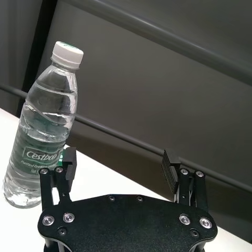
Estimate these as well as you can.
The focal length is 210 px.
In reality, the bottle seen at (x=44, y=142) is 59 mm wide.
